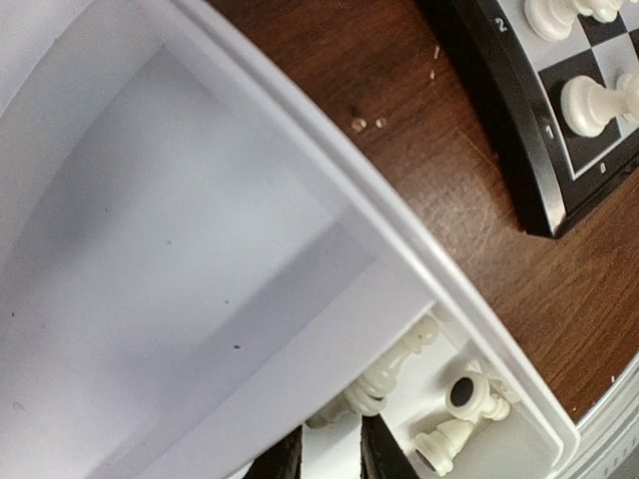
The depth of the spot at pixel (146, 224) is 76mm.
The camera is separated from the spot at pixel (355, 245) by 86mm.
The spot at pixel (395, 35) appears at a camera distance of 78mm.
